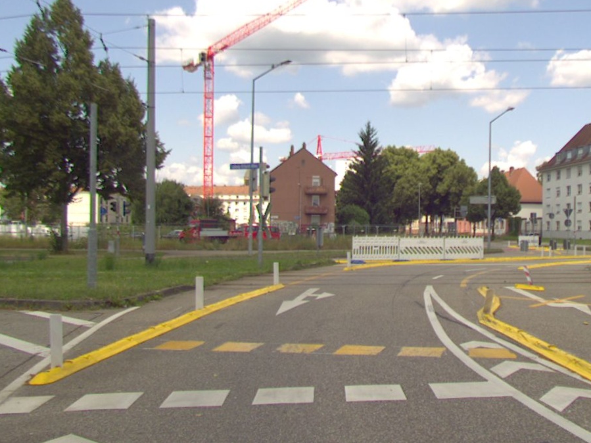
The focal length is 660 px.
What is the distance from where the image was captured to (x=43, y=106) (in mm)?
38816

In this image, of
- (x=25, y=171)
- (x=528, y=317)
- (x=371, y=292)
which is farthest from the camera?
(x=25, y=171)

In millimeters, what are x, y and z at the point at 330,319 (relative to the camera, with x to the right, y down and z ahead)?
(529, 1395, 9549)

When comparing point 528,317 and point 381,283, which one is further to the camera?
point 381,283

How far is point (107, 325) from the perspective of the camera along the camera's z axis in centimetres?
972

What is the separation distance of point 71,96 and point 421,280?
27.3 meters

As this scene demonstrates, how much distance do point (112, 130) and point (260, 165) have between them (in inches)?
682

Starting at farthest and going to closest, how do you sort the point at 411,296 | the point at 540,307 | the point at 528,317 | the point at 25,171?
1. the point at 25,171
2. the point at 411,296
3. the point at 540,307
4. the point at 528,317

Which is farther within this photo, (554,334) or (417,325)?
(417,325)

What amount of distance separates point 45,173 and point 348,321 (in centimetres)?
3342

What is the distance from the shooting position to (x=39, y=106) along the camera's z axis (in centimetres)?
3924

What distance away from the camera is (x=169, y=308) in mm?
11714

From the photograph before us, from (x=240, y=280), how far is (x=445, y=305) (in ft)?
29.2

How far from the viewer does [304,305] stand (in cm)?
1132

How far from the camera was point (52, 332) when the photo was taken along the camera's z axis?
9333 mm

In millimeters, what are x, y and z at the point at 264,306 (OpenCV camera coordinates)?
(-513, 1451, 11593)

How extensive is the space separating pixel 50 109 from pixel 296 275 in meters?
23.7

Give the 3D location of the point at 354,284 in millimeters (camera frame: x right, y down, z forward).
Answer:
(1490, 1550, 16316)

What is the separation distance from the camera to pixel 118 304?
38.6 feet

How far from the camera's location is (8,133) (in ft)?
123

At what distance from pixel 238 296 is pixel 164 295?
58.9 inches

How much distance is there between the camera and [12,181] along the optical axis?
4235 cm
